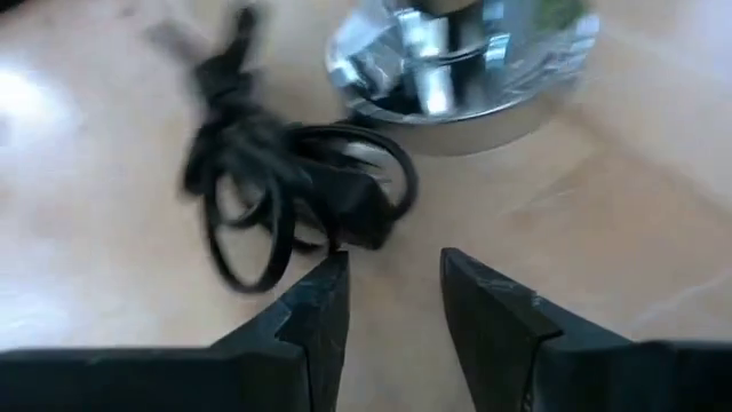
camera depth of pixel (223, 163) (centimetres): 13.7
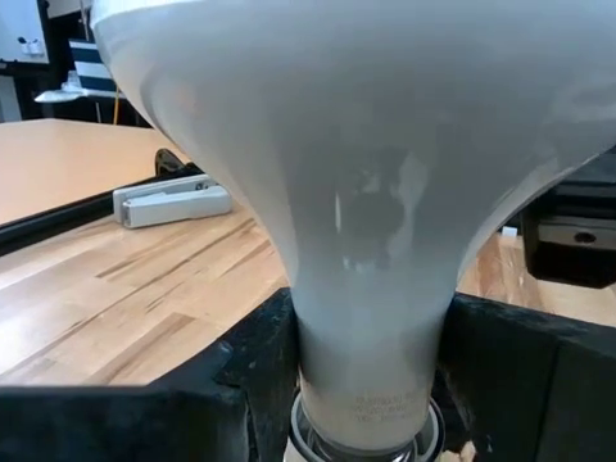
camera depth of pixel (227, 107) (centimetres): 5.8
